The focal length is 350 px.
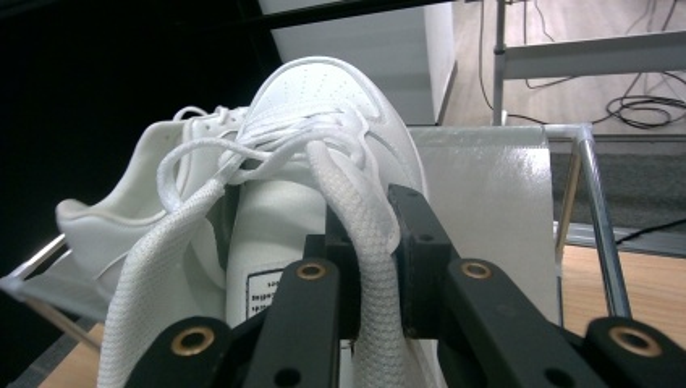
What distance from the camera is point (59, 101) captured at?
3.278 ft

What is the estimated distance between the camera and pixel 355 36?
1594 mm

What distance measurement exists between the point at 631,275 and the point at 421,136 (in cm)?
28.1

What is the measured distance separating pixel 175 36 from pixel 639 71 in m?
1.78

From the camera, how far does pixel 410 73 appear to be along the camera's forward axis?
1.62 metres

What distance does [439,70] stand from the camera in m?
1.78

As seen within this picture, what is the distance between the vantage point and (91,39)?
3.514 ft

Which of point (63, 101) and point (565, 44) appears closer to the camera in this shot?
point (63, 101)

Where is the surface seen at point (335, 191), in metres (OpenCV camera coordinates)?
(-0.002, 0.000, 0.084)

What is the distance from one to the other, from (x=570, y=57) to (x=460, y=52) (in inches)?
45.56

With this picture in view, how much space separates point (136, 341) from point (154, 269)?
16mm

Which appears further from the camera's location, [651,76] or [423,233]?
[651,76]

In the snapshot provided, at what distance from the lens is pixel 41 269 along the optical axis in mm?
349

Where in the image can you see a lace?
(364, 235)

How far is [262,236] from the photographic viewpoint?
0.386 feet

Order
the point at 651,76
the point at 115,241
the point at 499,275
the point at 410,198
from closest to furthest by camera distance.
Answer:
1. the point at 499,275
2. the point at 410,198
3. the point at 115,241
4. the point at 651,76

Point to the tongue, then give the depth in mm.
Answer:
(267,243), 116 mm

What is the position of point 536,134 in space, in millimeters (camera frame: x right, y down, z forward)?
(170, -51, 307)

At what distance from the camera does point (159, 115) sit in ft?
4.24
